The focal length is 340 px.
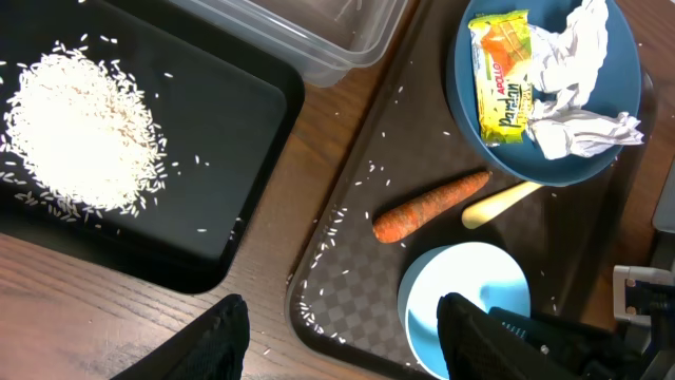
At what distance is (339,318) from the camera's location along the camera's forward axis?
1.016ft

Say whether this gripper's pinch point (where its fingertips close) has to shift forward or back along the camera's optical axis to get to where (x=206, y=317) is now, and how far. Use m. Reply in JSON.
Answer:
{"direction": "back", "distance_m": 0.019}

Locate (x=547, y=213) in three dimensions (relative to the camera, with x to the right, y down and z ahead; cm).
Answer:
(22.1, 2.5, 36.2)

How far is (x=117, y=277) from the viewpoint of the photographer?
26.9cm

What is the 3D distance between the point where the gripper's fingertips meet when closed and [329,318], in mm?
227

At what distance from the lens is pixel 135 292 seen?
0.272m

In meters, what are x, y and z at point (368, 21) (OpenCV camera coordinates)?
(0.022, -0.131, 0.265)

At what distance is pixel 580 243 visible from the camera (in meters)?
0.372

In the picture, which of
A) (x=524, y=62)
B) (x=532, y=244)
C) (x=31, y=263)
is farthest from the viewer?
(x=532, y=244)

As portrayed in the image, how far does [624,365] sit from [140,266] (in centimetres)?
35.0

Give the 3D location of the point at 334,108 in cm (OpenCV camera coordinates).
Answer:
(-0.5, -7.4, 31.0)

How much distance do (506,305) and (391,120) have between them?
0.204 metres

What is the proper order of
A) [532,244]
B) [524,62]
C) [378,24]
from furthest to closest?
[532,244], [524,62], [378,24]

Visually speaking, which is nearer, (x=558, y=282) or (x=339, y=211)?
(x=339, y=211)

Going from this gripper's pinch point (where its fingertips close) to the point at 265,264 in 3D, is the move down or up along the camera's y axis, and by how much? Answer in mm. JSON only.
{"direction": "down", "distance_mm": 30}

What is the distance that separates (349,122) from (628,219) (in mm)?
347

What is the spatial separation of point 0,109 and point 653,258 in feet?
2.126

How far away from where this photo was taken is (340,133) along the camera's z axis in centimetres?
31.1

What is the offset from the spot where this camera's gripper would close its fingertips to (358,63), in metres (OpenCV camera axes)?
(0.012, -0.113, 0.120)

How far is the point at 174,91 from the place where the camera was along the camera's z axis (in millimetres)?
276

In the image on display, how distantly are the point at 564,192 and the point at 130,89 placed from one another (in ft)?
1.403

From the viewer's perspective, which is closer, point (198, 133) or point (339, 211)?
point (198, 133)

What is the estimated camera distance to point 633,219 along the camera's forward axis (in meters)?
0.394

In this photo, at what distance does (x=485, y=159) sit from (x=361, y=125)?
0.133m

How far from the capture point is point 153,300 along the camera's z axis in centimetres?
27.6

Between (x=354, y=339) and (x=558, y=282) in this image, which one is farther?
(x=558, y=282)

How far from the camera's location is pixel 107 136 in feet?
0.864
